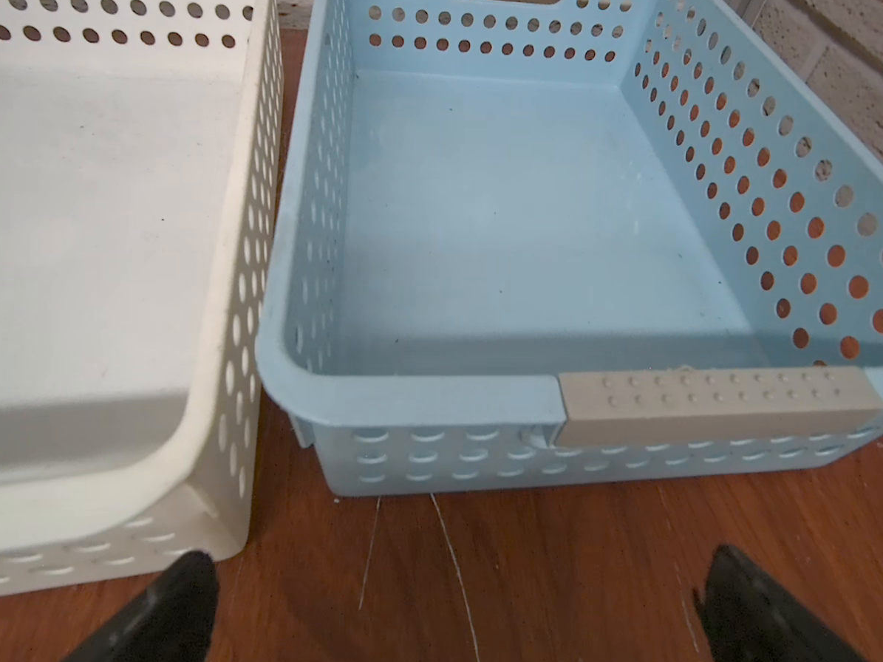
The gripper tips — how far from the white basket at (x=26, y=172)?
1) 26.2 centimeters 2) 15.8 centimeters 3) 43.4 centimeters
1
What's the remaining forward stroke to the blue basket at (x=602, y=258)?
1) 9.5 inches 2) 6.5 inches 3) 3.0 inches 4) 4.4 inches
2
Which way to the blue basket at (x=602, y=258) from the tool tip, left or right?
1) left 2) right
2
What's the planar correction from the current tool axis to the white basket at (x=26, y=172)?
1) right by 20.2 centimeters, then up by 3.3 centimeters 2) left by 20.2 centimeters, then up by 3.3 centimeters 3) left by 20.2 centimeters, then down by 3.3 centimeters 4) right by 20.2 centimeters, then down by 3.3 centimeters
2
